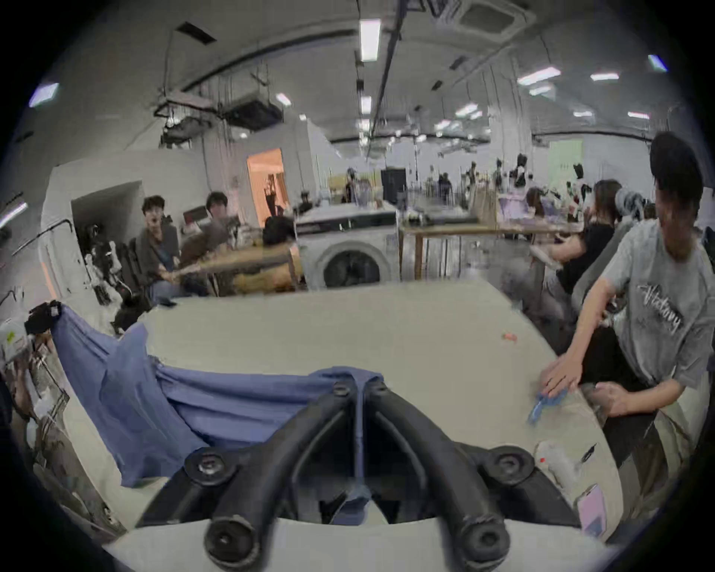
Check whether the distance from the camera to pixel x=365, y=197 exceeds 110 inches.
No.
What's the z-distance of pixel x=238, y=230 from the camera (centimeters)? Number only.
120.2
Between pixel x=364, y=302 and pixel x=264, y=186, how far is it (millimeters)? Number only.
6113
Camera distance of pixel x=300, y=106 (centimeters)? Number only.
534.2
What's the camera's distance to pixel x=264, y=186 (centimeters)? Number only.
540.8
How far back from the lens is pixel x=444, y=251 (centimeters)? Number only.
203.1
